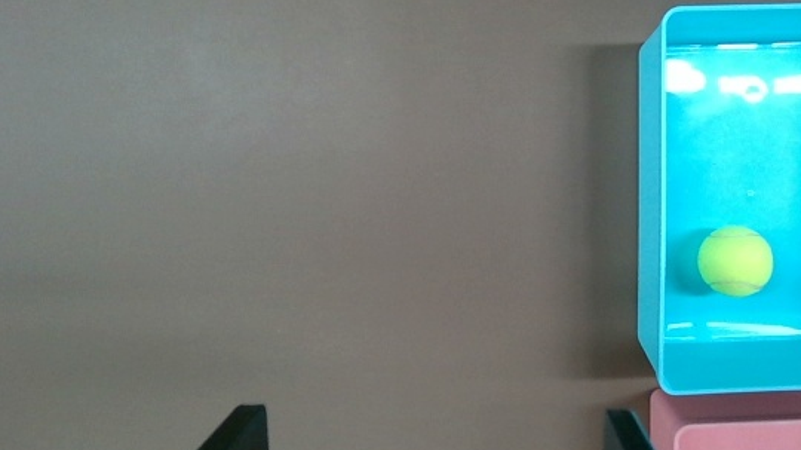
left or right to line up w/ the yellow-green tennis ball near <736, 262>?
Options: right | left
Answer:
right
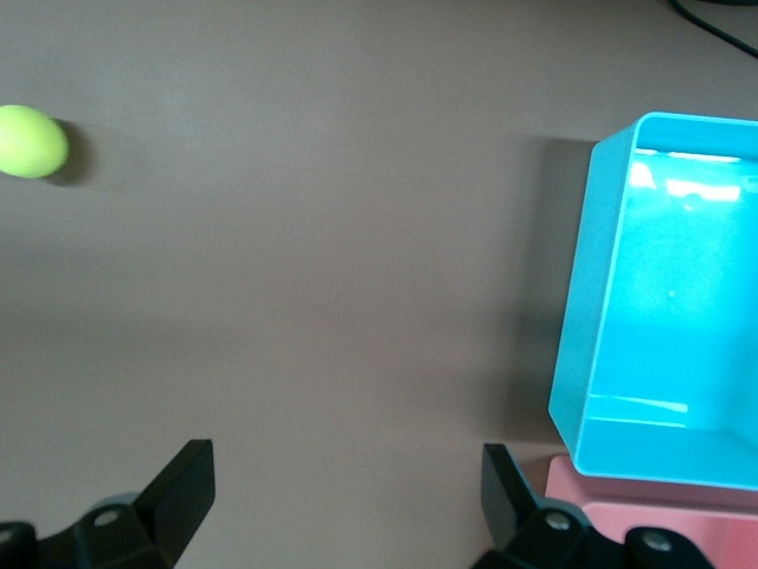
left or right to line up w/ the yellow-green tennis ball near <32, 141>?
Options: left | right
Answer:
left
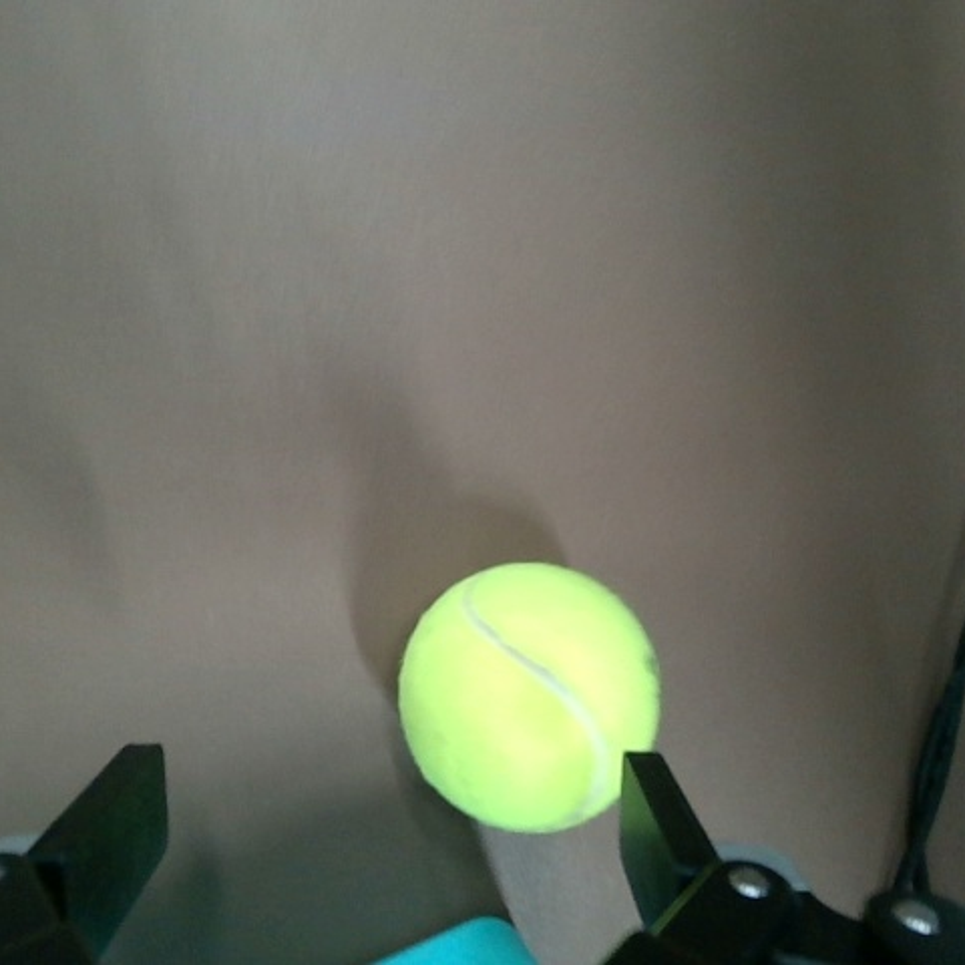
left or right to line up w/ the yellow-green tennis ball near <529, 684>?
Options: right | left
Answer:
right
